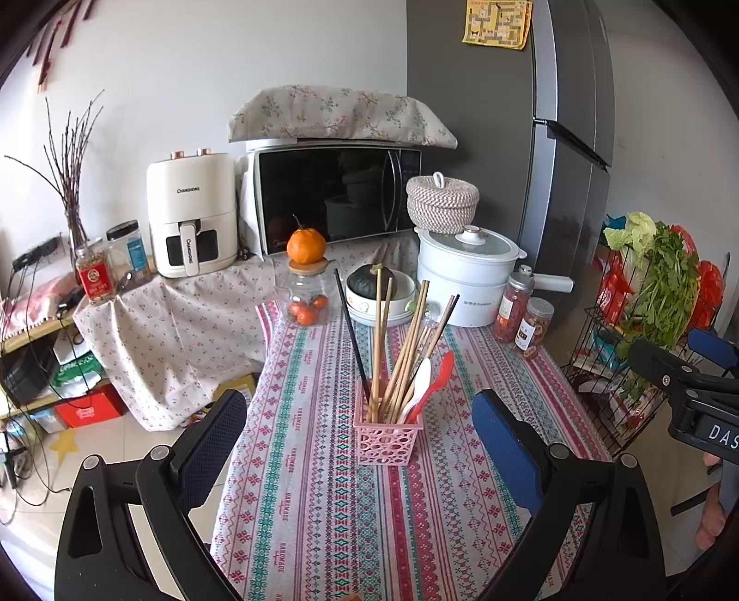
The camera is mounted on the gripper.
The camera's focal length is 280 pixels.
the pink perforated plastic basket at column 387, row 439 depth (from camera) (inches):
12.3
depth reading for pixel column 460, row 397 (inches):
17.6
distance to pixel column 239, row 311 minus distance to pixel column 498, row 392 (inches):
9.7
distance camera to pixel column 275, row 220 (inches):
23.6
pixel column 331, row 191 depth (inches):
25.3
pixel column 400, row 395 depth (inches):
13.3
pixel column 486, row 137 z-depth (inches):
26.5
